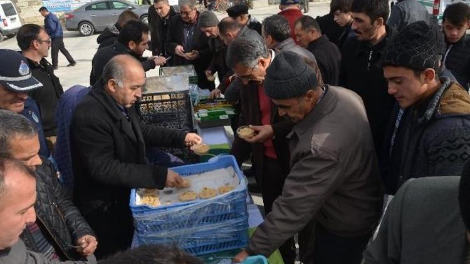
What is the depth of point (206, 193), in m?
2.10
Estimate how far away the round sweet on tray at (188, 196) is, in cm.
210.4
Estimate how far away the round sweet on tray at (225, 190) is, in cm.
214.3
